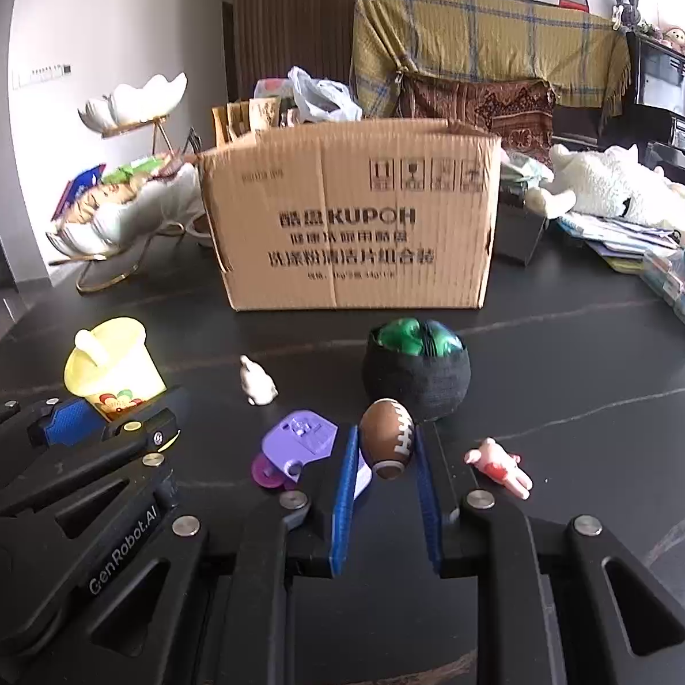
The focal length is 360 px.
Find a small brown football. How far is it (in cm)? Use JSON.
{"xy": [390, 434], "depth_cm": 11.1}
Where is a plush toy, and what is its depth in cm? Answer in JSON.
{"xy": [620, 186], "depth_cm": 39.3}
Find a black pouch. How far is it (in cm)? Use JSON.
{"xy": [417, 377], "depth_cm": 17.8}
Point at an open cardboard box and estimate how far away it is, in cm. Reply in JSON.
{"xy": [355, 215], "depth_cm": 25.5}
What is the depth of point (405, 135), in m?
0.214
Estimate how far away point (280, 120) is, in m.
1.375
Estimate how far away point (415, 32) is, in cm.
108.5
